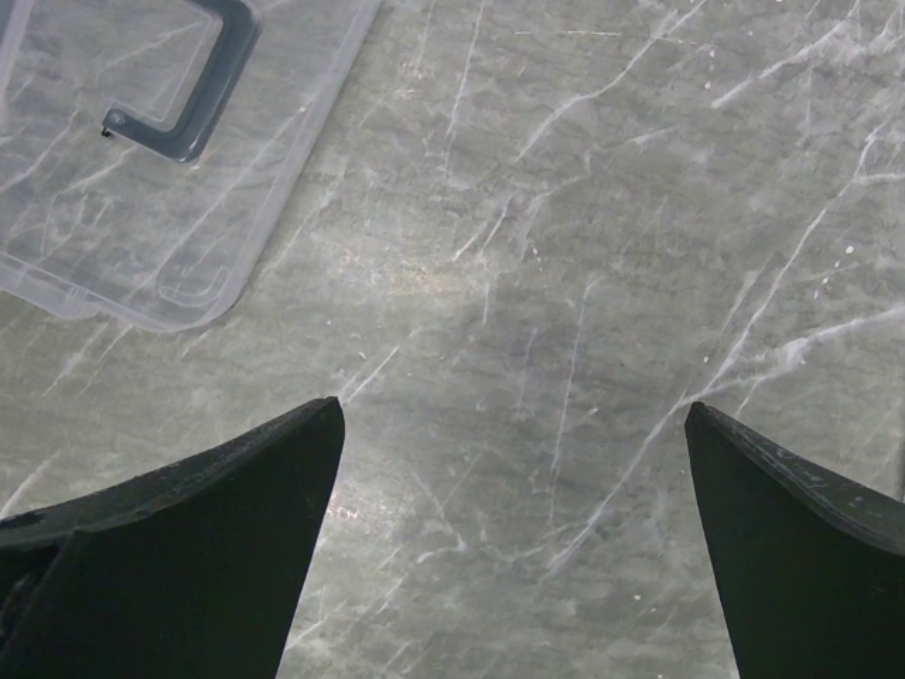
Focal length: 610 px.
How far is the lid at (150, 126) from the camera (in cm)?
26.5
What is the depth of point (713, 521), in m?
0.126
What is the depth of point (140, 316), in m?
0.281
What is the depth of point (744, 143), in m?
0.306
